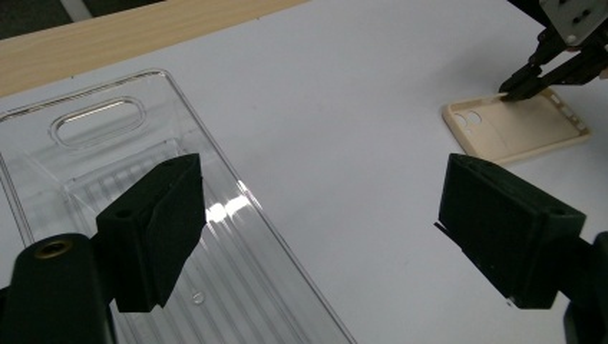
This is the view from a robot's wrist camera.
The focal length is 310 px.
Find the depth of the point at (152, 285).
7.0 cm
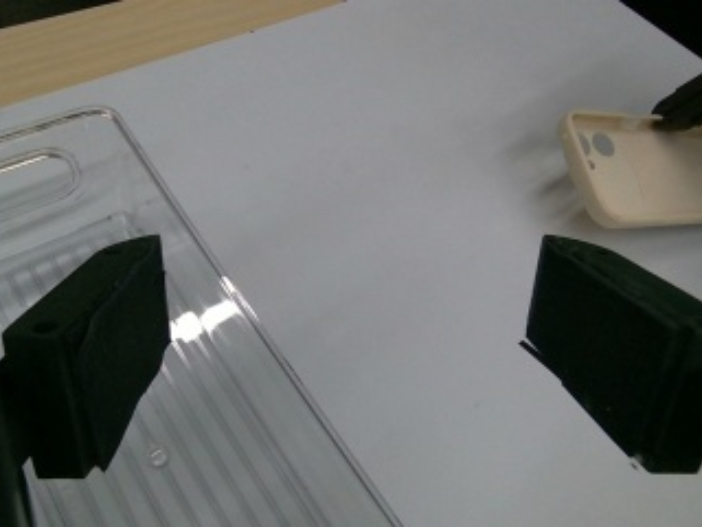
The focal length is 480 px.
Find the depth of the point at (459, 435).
24.0 cm
